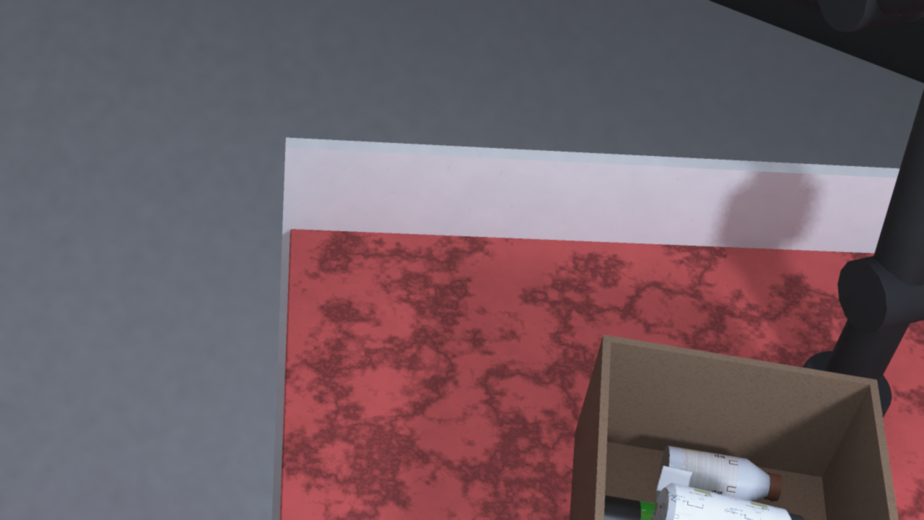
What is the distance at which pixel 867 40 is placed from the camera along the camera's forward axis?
3.578 meters

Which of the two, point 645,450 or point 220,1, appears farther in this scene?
point 220,1

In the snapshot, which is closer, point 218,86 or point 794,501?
point 794,501

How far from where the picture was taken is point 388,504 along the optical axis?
144.7 cm

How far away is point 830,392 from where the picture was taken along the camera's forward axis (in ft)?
4.735

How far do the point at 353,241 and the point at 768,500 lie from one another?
2.019ft

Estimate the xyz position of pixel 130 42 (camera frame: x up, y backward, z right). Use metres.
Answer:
(0.535, -3.275, -0.818)

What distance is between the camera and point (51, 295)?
265.4 cm

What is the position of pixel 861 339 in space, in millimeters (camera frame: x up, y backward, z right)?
(-91, -1523, 459)

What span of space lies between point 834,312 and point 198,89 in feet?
6.159

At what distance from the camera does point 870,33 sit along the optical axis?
11.685 ft

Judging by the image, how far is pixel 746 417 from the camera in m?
1.487

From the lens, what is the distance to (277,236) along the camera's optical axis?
285.2cm

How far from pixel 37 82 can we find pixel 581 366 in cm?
196.3

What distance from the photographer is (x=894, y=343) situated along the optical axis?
1.519m

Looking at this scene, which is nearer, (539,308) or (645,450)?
(645,450)

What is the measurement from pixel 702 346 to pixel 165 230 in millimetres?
1490
